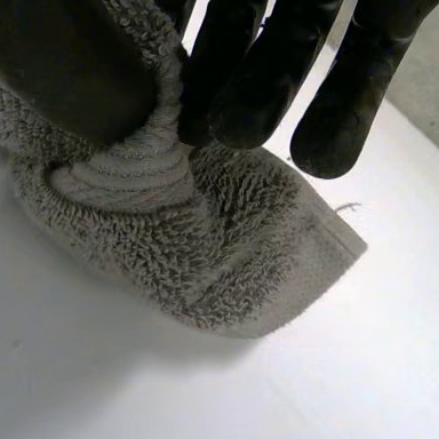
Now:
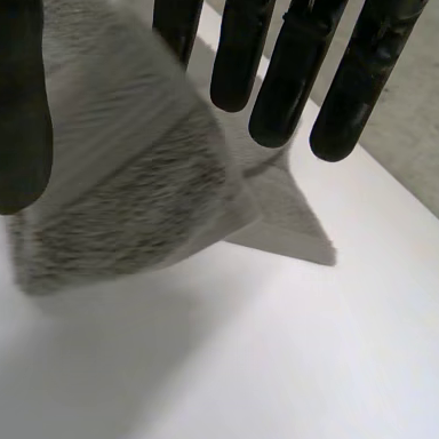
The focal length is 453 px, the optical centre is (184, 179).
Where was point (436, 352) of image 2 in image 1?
[426, 237]
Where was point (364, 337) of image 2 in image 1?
[366, 223]
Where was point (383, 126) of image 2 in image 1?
hidden
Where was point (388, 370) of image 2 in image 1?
[389, 251]
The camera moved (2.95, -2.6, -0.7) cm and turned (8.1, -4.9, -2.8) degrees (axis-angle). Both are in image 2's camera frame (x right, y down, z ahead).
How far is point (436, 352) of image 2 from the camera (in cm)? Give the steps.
In image 1: (426, 237)
Lens distortion: small
With the camera's turn undone = (426, 237) rotated by (-8.1, 4.9, 2.8) degrees = (482, 323)
Shift in x = 482 - 436 = 46 px
Pixels from centre = 482 - 184 = 298 px
Depth = (focal length * move right - pixels from centre * move ahead) / shift = (453 * 2.95 - 298 * (-0.7)) / 46 = (1336.35 - (-208.6)) / 46 = 1544.95 / 46 = 33.6 cm
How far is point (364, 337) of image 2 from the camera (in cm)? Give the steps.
In image 1: (366, 223)
Lens distortion: small
With the camera's turn undone = (366, 223) rotated by (-8.1, 4.9, 2.8) degrees = (414, 303)
Shift in x = 414 - 364 = 50 px
Pixels from centre = 414 - 184 = 230 px
Depth = (focal length * move right - pixels from centre * move ahead) / shift = (453 * 2.95 - 230 * (-0.7)) / 50 = (1336.35 - (-161)) / 50 = 1497.35 / 50 = 29.9 cm
